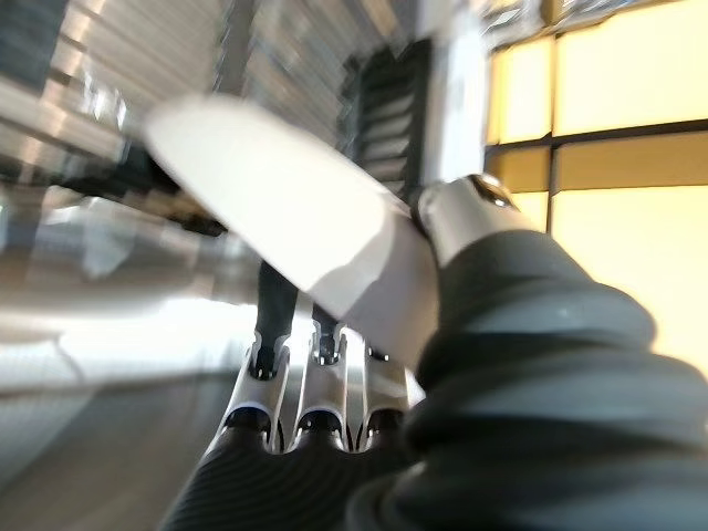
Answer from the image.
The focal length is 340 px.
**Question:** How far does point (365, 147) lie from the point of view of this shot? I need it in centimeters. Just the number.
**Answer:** 29.6

